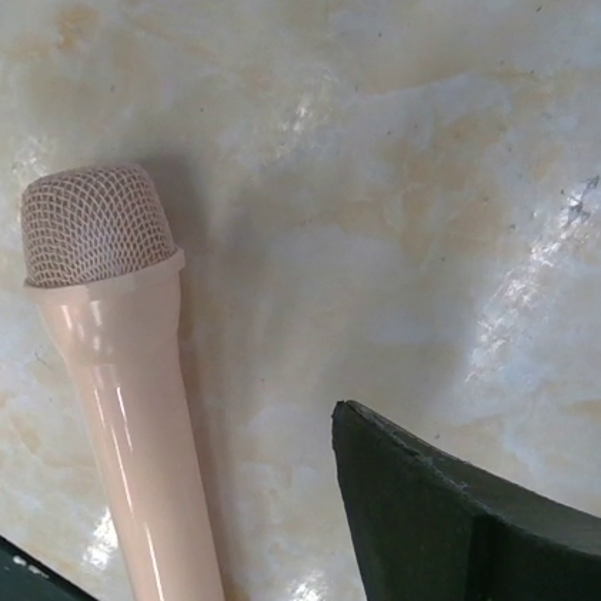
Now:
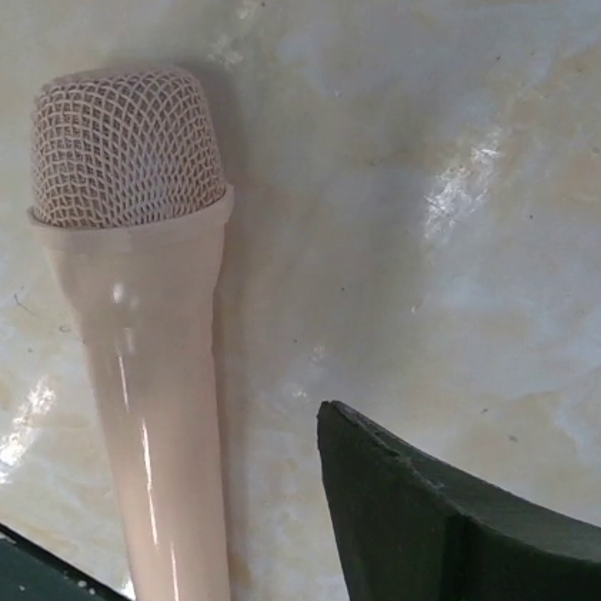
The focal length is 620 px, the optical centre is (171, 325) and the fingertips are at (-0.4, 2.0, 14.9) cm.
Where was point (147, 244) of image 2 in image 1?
[103, 296]
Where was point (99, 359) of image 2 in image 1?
[83, 394]
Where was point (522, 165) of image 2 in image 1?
[424, 216]
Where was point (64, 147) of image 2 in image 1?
[39, 227]
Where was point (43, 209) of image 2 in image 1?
[30, 274]
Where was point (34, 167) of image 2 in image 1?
[24, 244]
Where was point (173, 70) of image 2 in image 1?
[121, 165]
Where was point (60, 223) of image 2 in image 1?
[40, 284]
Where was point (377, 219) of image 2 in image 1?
[313, 269]
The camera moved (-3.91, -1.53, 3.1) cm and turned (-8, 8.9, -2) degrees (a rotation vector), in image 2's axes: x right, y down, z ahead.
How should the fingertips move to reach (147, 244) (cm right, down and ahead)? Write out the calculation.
Same point in image 1: (103, 296)
Lens distortion: small
With the camera's turn undone = (103, 296) rotated by (8, -8.9, 2) degrees = (4, 201)
Shift in x = 4 - 147 = -143 px
Pixels from centre = 4 - 171 = -167 px
Depth = (focal length * move right - pixels from centre * move ahead) / shift = (620 * (-3.91) - (-167) * 3.1) / (-143) = (-2424.2 - (-517.7)) / (-143) = -1906.5 / (-143) = 13.3 cm
Right of the camera = (x - centre x) * depth / focal length = (147 - 171) * 13.3 / 620 = -0.5 cm
Down from the camera = (y - centre y) * depth / focal length = (244 - 325) * 13.3 / 620 = -1.7 cm
Offset = (right, down, depth) - fingertips = (-0.5, -1.7, 13.3) - (-0.4, 2.0, 14.9) = (-0.1, -3.7, -1.6) cm
Between the fingers? no
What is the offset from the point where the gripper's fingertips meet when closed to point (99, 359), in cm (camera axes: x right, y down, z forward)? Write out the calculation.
Same point in image 1: (83, 394)
Lens distortion: small
With the camera's turn undone = (83, 394) rotated by (8, -8.9, 2) degrees = (-19, 303)
Shift in x = -19 - 99 = -118 px
Pixels from centre = -19 - 171 = -190 px
Depth = (focal length * move right - pixels from centre * move ahead) / shift = (620 * (-3.91) - (-190) * 3.1) / (-118) = (-2424.2 - (-589)) / (-118) = -1835.2 / (-118) = 15.6 cm
Right of the camera = (x - centre x) * depth / focal length = (99 - 171) * 15.6 / 620 = -1.8 cm
Down from the camera = (y - centre y) * depth / focal length = (359 - 325) * 15.6 / 620 = 0.9 cm
Offset = (right, down, depth) - fingertips = (-1.8, 0.9, 15.6) - (-0.4, 2.0, 14.9) = (-1.4, -1.1, 0.7) cm
Between the fingers? maybe
